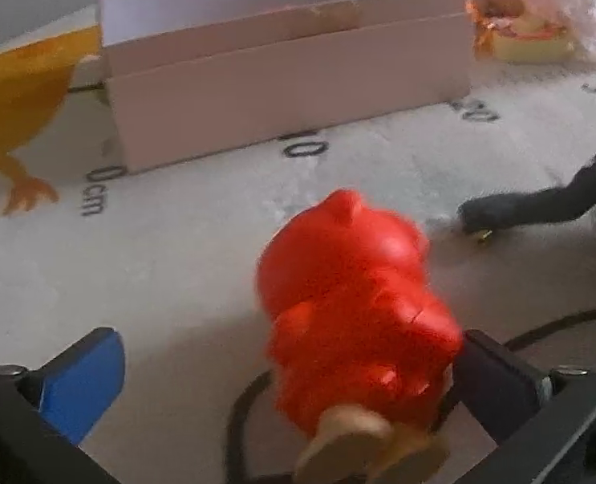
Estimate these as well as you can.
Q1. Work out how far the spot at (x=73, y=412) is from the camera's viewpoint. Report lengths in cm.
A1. Approximately 10.9 cm

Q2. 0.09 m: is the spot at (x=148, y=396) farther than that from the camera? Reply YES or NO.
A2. YES

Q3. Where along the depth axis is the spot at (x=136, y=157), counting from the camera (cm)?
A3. Approximately 29.2 cm

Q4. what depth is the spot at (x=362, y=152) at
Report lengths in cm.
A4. Approximately 29.5 cm

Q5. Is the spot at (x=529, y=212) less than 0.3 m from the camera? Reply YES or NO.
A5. YES

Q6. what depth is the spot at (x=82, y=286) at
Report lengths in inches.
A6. Approximately 9.0 in

